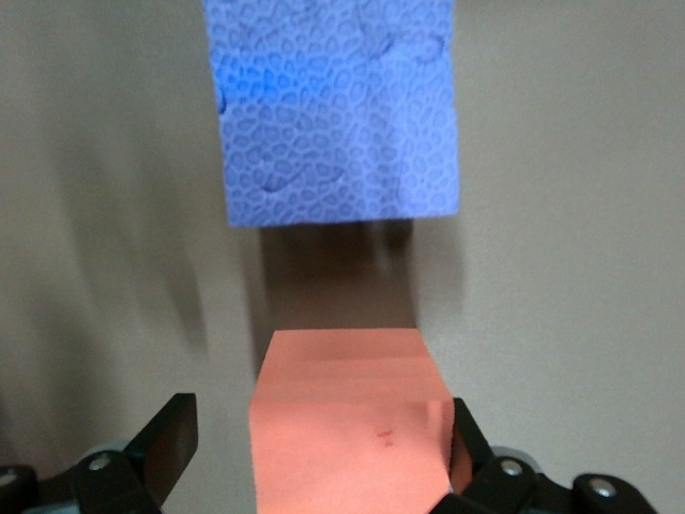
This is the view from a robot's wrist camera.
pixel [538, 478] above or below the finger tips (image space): below
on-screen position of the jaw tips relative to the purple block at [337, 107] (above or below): below
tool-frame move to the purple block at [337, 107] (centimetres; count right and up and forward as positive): [0.8, 10.5, -5.3]
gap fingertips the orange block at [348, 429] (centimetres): 4.2
